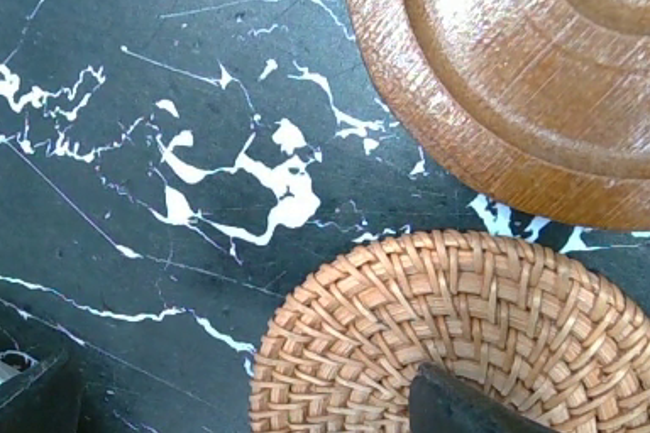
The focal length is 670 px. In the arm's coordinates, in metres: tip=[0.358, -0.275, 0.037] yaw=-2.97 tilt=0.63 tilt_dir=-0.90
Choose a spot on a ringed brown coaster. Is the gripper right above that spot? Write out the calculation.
Ringed brown coaster: at (510, 313)
Where the gripper would land: (262, 349)
Error right in the image ≈ 0.055 m
Error up in the image ≈ 0.017 m
Image right, in the arm's axes = (cos(yaw), sin(yaw)) = (cos(-2.97), sin(-2.97)) = (-0.985, -0.171)
Image up, in the arm's axes = (-sin(yaw), cos(yaw)) = (0.171, -0.985)
Move = error right * image right + error up * image up = 0.055 * (-0.985, -0.171) + 0.017 * (0.171, -0.985) = (-0.051, -0.026) m
Target = tip + move = (0.358, -0.275) + (-0.051, -0.026) = (0.307, -0.301) m
Distance to move = sqrt((-0.051)^2 + (-0.026)^2) = 0.057 m
Lined up (within 0.02 m)? 0.057 >= 0.02, so no
